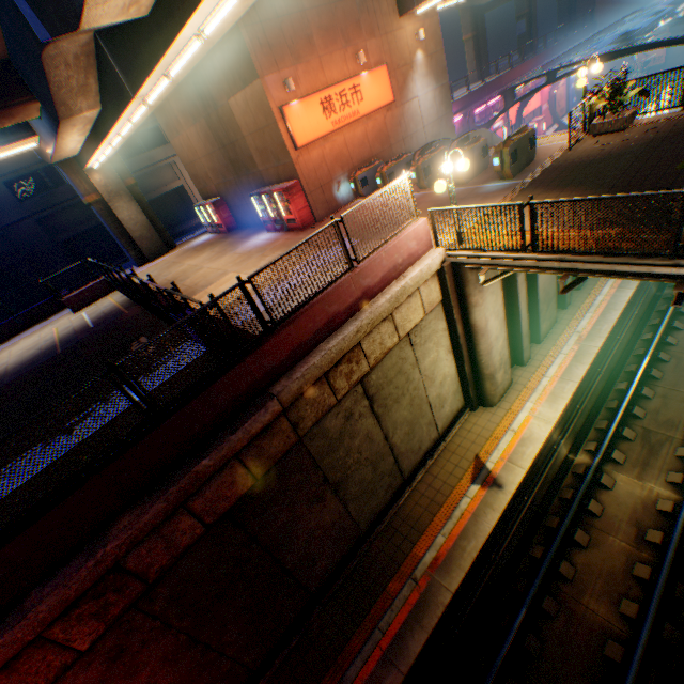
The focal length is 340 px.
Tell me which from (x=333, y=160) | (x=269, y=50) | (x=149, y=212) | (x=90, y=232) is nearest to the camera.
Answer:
(x=269, y=50)

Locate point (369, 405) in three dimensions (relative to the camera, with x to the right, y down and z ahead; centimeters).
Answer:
(72, 167, 898)

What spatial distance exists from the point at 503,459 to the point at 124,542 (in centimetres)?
999

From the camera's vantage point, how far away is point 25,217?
27297 mm

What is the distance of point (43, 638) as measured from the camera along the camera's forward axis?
202 inches

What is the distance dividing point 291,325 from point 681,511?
11.0 metres

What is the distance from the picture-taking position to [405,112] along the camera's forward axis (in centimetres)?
1830

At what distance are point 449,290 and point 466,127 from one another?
2619cm

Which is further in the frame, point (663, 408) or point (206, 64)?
point (206, 64)

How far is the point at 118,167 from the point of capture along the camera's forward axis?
71.3ft

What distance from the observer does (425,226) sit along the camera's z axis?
9094mm

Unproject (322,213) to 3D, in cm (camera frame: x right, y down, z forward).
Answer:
(-94, -614, 1630)

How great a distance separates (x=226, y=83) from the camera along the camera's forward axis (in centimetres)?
1468

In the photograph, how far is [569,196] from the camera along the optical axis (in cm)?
920

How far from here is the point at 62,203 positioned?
93.7ft

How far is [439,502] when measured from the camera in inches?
405

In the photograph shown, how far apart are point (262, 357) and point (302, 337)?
1.00 metres

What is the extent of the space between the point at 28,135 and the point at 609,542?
1060 inches

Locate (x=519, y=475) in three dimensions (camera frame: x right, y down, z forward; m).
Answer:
(5.26, 3.94, 10.12)

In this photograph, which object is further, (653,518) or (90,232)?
(90,232)

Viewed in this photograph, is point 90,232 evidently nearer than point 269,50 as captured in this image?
No

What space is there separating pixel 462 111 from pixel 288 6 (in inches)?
777

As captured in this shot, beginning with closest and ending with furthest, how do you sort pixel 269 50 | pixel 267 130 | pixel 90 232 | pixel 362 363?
pixel 362 363 → pixel 269 50 → pixel 267 130 → pixel 90 232
